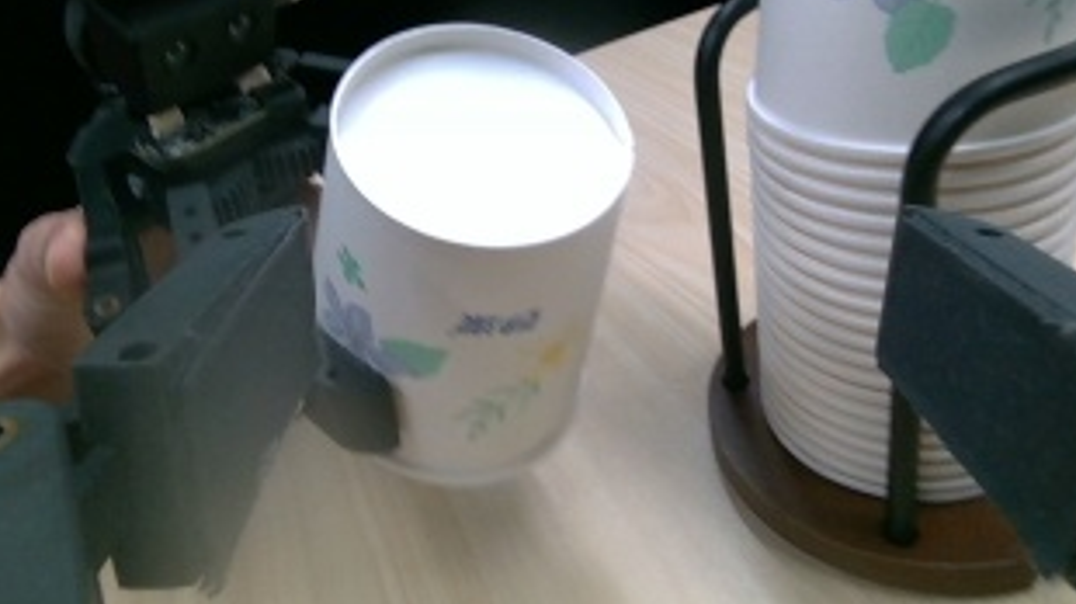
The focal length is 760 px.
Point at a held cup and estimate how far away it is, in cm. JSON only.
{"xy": [473, 255], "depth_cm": 11.8}
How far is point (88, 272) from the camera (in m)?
0.17
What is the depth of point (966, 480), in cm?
18.3
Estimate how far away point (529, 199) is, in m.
0.13
